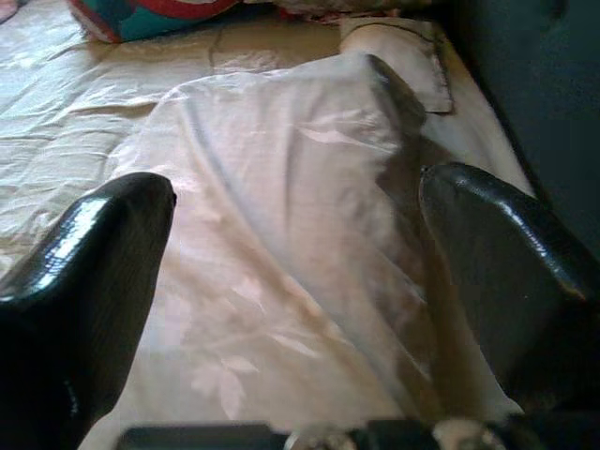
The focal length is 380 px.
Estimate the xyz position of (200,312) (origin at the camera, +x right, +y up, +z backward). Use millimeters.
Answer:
(-76, -71, -288)

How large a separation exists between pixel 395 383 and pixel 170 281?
0.190 meters

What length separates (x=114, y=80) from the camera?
792 mm

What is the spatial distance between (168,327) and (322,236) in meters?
0.139

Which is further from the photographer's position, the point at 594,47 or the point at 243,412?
the point at 594,47

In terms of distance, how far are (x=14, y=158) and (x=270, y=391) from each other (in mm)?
664

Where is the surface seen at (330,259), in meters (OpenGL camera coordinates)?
(0.024, -0.030, -0.294)

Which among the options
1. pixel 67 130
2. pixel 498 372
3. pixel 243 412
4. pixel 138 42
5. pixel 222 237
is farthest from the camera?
pixel 138 42

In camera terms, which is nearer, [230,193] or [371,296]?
[371,296]

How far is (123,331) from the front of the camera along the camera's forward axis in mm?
72

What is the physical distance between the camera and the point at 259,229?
32.9 centimetres

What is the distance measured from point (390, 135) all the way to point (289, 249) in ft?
0.619

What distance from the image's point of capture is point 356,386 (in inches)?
9.15

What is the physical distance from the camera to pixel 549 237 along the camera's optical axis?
63 mm

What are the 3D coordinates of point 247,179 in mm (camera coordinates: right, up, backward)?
(-53, 41, -381)

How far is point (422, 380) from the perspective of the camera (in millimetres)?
259

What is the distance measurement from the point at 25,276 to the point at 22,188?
67.3 centimetres

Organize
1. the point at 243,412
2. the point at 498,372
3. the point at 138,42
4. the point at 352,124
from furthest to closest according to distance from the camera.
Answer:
the point at 138,42, the point at 352,124, the point at 243,412, the point at 498,372

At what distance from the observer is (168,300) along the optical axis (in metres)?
0.300

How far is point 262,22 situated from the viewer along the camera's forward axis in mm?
866

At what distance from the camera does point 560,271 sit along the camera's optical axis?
58 mm

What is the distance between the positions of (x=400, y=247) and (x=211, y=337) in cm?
16.7

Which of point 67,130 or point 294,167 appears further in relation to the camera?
point 67,130
